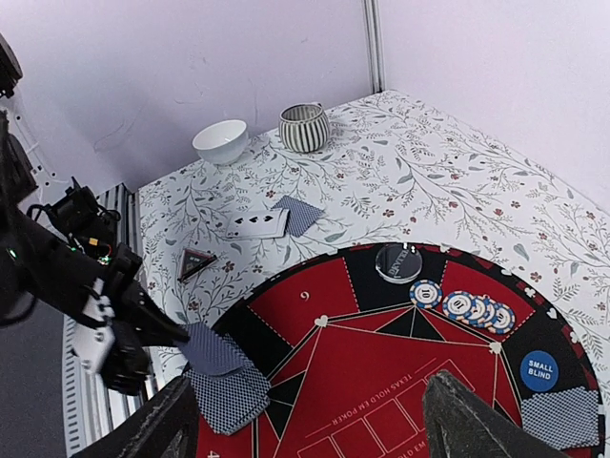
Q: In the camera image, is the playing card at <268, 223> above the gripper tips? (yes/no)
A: yes
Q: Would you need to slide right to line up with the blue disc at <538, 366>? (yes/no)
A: yes
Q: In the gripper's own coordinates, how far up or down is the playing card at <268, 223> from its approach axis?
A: 0.121 m down
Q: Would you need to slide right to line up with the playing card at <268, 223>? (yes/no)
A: no
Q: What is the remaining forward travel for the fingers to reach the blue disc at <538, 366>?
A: 0.112 m
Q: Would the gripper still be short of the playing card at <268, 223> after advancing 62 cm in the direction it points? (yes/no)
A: no
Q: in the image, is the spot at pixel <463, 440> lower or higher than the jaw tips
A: lower
